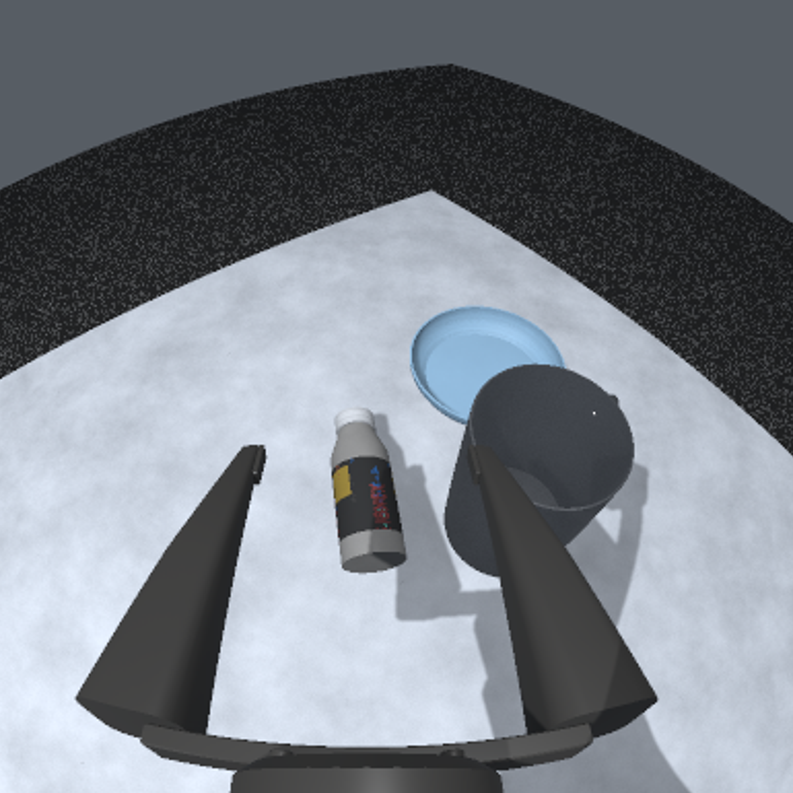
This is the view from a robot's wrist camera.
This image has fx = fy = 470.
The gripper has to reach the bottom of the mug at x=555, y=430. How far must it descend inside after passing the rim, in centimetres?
About 11.4 centimeters
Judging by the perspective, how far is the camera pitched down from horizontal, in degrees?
About 52 deg
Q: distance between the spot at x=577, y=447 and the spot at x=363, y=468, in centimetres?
About 14.5 centimeters
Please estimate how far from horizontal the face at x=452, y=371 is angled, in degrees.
About 0 deg
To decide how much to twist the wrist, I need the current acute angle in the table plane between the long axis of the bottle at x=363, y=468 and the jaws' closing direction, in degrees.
About 83 deg
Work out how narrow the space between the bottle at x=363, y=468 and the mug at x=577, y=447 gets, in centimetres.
About 3.2 centimeters
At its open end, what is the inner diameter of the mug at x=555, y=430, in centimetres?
About 9.3 centimeters
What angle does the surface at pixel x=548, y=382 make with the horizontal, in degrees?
About 90 deg
